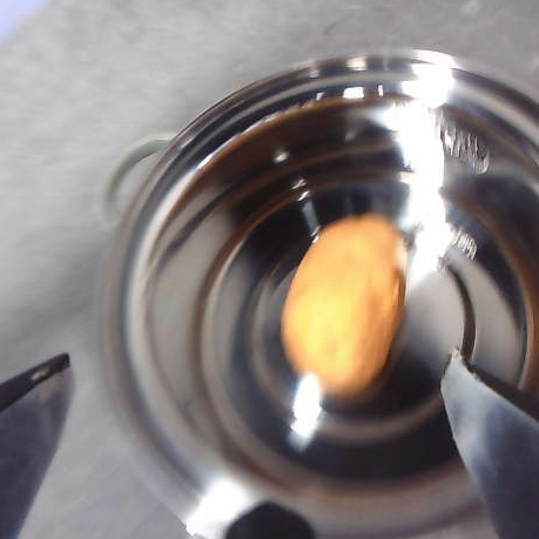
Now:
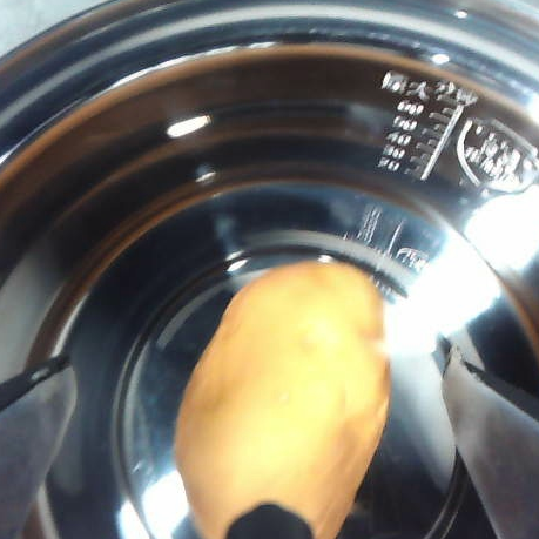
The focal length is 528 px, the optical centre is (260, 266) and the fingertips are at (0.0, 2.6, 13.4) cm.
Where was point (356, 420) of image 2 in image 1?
[378, 297]
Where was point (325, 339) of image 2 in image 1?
[360, 256]
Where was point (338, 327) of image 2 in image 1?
[367, 250]
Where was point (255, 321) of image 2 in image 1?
[323, 251]
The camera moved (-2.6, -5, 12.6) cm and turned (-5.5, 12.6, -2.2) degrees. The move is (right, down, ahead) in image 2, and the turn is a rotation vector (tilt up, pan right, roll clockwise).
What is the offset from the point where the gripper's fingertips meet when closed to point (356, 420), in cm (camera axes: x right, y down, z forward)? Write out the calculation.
In image 1: (378, 297)
Lens distortion: small
Corrected for the turn = (378, 297) rotated by (5.5, -12.6, 2.2) degrees = (260, 248)
Parallax in y = 248 - 420 = -172 px
Pixels from centre = 248 - 266 = -18 px
Depth = (focal length · move down - pixels from centre · move ahead) / parallax = (528 · (-5) - (-18) · 12.6) / (-172) = (-2640 - (-226.8)) / (-172) = -2413.2 / (-172) = 14.0 cm
Right of the camera = (x - centre x) · depth / focal length = (356 - 260) · 14.0 / 528 = 2.5 cm
Down from the camera = (y - centre y) · depth / focal length = (420 - 266) · 14.0 / 528 = 4.1 cm
Offset = (right, down, depth) - fingertips = (2.5, 4.1, 14.0) - (0.0, 2.6, 13.4) = (2.5, 1.5, 0.6) cm
Between the fingers? maybe
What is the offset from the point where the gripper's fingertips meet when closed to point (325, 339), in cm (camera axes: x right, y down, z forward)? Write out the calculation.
In image 1: (360, 256)
Lens distortion: small
Corrected for the turn = (360, 256) rotated by (5.5, -12.6, 2.2) degrees = (244, 207)
Parallax in y = 207 - 339 = -132 px
Pixels from centre = 207 - 266 = -59 px
Depth = (focal length · move down - pixels from centre · move ahead) / parallax = (528 · (-5) - (-59) · 12.6) / (-132) = (-2640 - (-743.4)) / (-132) = -1896.6 / (-132) = 14.4 cm
Right of the camera = (x - centre x) · depth / focal length = (325 - 260) · 14.4 / 528 = 1.8 cm
Down from the camera = (y - centre y) · depth / focal length = (339 - 266) · 14.4 / 528 = 2.0 cm
Offset = (right, down, depth) - fingertips = (1.8, 2.0, 14.4) - (0.0, 2.6, 13.4) = (1.8, -0.6, 1.0) cm
Between the fingers? maybe
